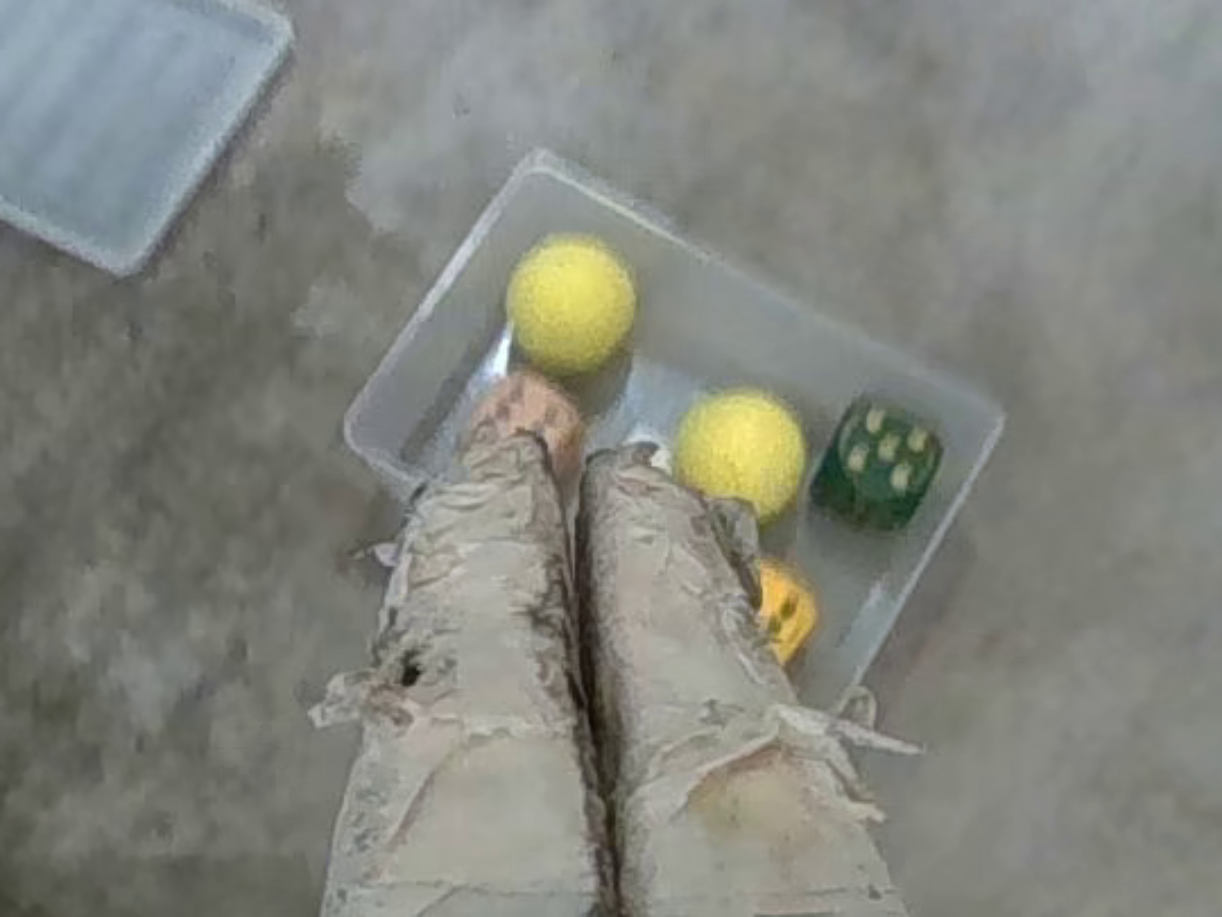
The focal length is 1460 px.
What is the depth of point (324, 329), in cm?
76.9
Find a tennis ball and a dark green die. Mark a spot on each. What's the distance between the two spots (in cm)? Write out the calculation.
Tennis ball: at (571, 295), depth ≈ 70.3 cm
Dark green die: at (881, 453), depth ≈ 68.3 cm
Gap in the image plane ≈ 16.4 cm
Depth gap = 70.3 − 68.3 = 2.0 cm
Straight-line distance = √(gap in the image plane² + depth gap²) = √(16.4² + 2.0²) = 16.5 cm
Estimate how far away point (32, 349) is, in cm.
77.5
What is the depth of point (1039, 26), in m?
0.799
